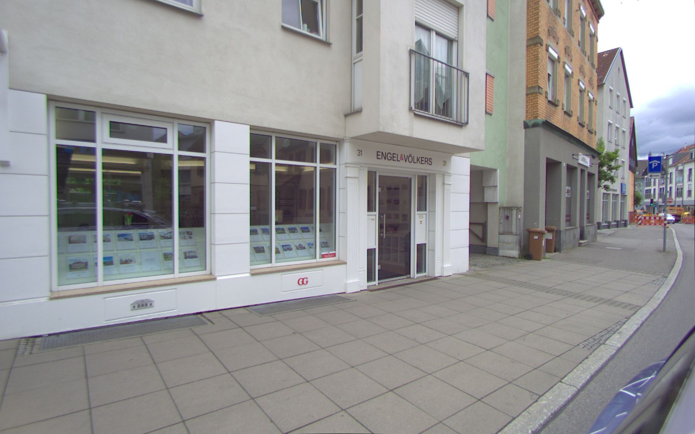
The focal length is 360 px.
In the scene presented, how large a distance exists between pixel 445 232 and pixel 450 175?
122 centimetres

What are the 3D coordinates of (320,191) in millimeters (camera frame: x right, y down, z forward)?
(-374, -353, 6099)

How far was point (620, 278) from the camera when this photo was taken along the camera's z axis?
807 cm

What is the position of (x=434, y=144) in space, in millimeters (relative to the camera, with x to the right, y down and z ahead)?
(1793, -1279, 7025)

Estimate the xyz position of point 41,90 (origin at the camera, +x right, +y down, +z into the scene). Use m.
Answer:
(-3.17, -1.24, 3.78)

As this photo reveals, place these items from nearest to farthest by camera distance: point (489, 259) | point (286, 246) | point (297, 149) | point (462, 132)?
1. point (286, 246)
2. point (462, 132)
3. point (297, 149)
4. point (489, 259)

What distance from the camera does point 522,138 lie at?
11.5 m

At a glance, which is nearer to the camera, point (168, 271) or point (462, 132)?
point (168, 271)

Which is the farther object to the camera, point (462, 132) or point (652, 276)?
point (652, 276)

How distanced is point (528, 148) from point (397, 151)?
6464 mm

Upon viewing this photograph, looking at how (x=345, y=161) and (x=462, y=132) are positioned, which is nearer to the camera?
(x=345, y=161)

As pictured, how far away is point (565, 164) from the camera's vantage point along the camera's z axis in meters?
13.0

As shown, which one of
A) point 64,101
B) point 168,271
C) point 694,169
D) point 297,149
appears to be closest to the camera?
point 64,101

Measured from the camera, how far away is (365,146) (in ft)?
21.3

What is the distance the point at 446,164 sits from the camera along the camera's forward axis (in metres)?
7.94

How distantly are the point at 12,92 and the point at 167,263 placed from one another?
7.89ft

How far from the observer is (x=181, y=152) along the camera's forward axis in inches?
189

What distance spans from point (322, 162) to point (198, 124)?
208 cm

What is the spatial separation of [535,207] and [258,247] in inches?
361

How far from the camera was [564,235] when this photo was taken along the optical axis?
1304 centimetres

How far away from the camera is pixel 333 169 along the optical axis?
6484mm

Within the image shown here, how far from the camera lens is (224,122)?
4.99 m

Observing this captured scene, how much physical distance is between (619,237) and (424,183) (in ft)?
58.9
